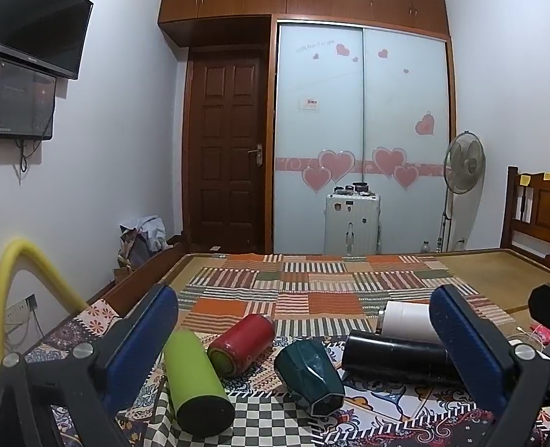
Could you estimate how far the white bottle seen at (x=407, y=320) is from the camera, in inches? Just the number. 15.5
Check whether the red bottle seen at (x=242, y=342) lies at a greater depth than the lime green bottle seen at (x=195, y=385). Yes
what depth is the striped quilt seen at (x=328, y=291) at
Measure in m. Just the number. 1.123
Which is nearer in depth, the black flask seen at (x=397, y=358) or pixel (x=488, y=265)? black flask seen at (x=397, y=358)
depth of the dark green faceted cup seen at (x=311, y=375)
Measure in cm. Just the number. 31.3
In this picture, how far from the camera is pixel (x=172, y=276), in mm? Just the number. 1227
